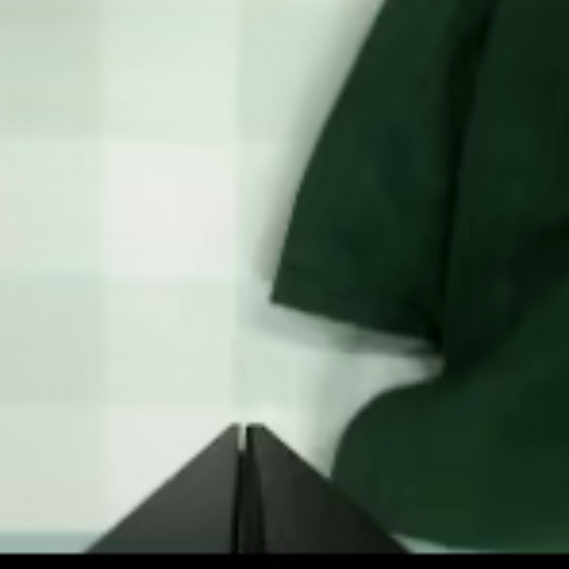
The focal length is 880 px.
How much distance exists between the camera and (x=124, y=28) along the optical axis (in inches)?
10.48

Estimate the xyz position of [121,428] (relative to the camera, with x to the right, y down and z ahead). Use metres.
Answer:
(-0.052, 0.046, 0.280)

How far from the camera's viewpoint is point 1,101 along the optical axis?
0.266 meters

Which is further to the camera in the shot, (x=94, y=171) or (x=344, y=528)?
(x=94, y=171)

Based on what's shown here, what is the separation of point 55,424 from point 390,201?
12.7 centimetres

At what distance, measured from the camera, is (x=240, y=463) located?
0.171 m

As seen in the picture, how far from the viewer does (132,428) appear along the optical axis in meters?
0.281

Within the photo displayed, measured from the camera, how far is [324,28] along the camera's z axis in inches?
10.67

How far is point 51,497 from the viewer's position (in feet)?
0.925

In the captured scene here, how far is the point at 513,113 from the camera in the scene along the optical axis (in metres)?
0.271

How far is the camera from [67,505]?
283 mm

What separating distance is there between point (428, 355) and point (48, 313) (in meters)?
0.122

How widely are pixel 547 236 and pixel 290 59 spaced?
9.5 centimetres

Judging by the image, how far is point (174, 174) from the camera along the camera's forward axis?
273 millimetres

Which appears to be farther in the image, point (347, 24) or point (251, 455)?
point (347, 24)

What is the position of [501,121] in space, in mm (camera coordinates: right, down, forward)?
(66, -50, 271)

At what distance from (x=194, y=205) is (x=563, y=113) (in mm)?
116

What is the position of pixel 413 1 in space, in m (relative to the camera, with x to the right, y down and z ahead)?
(0.039, -0.085, 0.267)

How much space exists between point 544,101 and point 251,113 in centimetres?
8.9

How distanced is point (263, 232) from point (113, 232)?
47 millimetres

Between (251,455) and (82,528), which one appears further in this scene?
(82,528)
